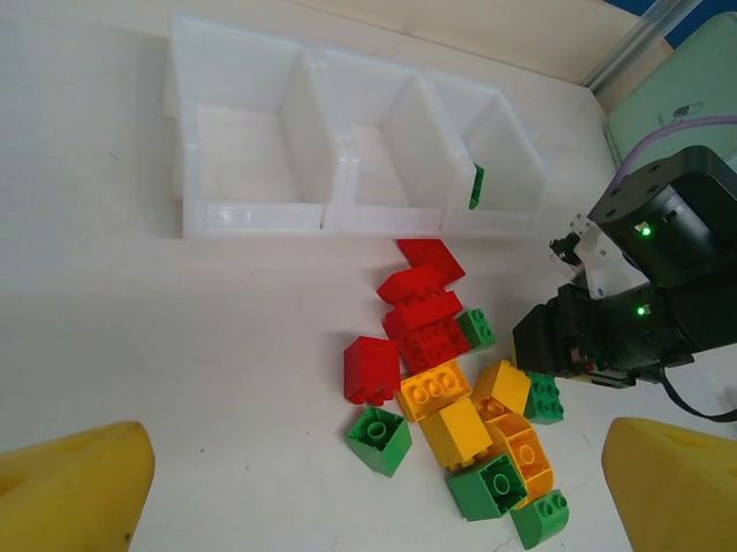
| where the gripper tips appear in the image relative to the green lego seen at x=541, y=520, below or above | above |
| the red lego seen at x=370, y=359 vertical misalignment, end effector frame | 5 inches down |
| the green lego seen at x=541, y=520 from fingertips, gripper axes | 5 inches to the right / 9 inches down / 6 inches forward |
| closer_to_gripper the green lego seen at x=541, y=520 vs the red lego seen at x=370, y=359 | the red lego |
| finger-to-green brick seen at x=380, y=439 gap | 9 inches |
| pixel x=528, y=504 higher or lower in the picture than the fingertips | lower |
